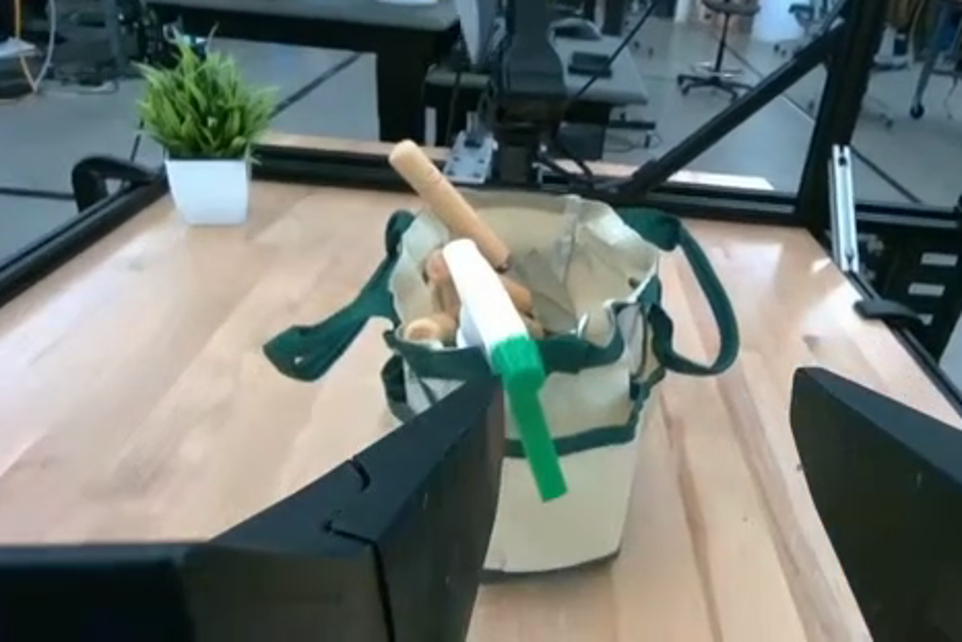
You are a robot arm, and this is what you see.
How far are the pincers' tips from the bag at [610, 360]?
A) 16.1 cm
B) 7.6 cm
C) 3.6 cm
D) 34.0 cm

A

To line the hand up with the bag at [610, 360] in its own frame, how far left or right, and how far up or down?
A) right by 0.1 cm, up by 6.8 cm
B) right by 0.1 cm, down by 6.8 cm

B

